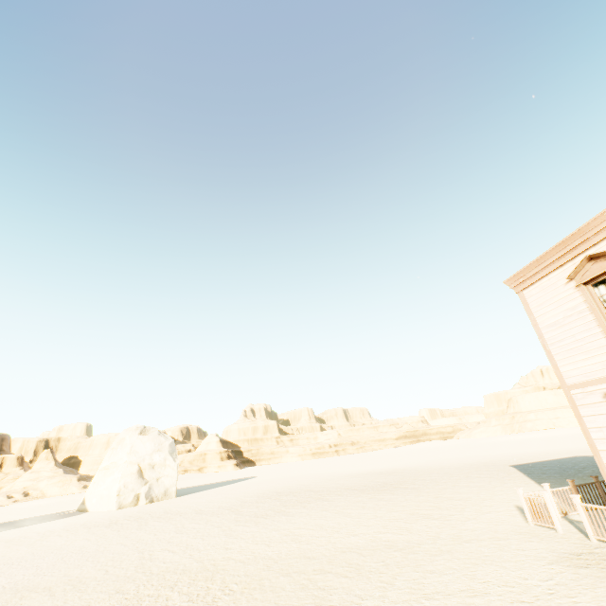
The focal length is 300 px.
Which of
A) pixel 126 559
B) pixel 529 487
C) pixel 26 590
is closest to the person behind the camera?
pixel 26 590

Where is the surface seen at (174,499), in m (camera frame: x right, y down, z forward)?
(-12.07, 18.49, 28.52)

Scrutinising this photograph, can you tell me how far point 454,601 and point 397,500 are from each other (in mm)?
11306

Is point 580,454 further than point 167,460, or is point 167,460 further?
point 167,460

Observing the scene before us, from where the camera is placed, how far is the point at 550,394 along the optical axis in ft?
260

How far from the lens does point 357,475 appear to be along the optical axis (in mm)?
30203

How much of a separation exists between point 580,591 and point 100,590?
1143cm

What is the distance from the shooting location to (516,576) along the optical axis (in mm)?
6461

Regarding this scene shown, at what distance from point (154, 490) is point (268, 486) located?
35.2ft

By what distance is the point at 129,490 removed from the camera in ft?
89.0

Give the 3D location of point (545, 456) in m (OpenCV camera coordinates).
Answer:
(21.87, 13.85, 27.28)

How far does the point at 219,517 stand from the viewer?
17000 mm

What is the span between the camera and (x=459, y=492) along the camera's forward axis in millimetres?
15898

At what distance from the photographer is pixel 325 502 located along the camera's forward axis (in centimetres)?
1778

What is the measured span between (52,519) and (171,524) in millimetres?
16317

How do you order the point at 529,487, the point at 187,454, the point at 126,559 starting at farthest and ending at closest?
the point at 187,454, the point at 529,487, the point at 126,559

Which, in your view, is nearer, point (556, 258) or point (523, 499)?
point (556, 258)

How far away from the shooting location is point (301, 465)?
209ft

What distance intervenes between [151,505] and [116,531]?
452 inches

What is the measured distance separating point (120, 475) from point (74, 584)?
2224cm

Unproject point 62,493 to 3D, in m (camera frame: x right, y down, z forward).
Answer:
(-39.24, 31.19, 49.53)

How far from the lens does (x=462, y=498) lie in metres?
14.5
